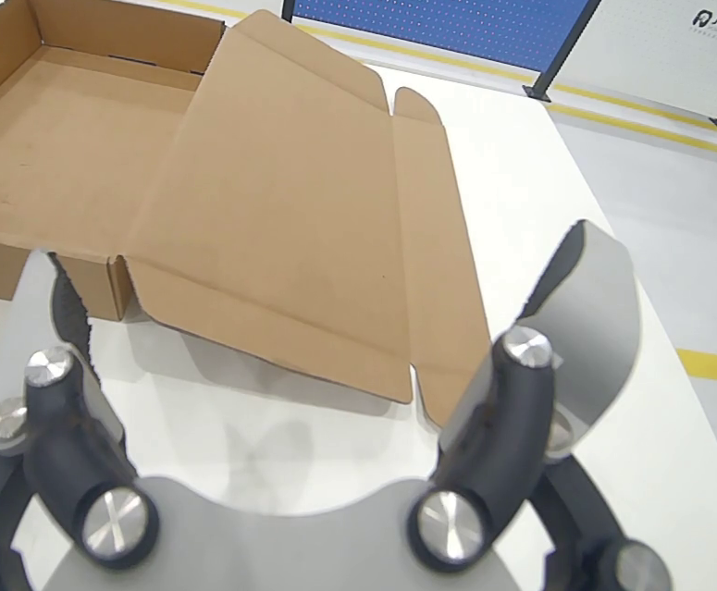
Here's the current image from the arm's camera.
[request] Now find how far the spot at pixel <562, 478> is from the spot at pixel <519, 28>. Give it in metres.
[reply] approx. 2.716 metres
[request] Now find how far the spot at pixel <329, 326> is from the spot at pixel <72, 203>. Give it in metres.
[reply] approx. 0.224 metres
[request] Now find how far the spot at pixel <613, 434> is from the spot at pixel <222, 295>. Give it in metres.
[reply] approx. 0.287 metres
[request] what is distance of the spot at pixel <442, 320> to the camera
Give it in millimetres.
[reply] approx. 354 millimetres
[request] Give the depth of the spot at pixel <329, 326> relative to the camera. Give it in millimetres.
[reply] approx. 297 millimetres
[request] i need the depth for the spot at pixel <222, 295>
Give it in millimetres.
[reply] approx. 258 millimetres
